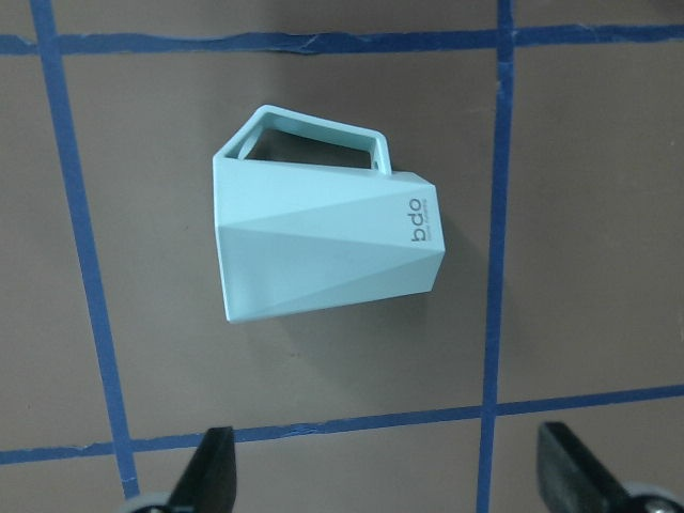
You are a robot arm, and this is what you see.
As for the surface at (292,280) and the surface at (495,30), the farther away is the surface at (495,30).
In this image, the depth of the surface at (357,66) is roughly two hundred seventy millimetres.
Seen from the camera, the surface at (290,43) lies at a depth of two hundred sixty-three millimetres.
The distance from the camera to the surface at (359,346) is three hundred sixteen millimetres.
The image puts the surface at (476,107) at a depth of two hundred eighty-four millimetres.
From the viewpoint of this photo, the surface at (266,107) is two hundred fifty-five millimetres away.
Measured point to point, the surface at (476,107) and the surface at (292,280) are one hundred fifty-one millimetres apart.
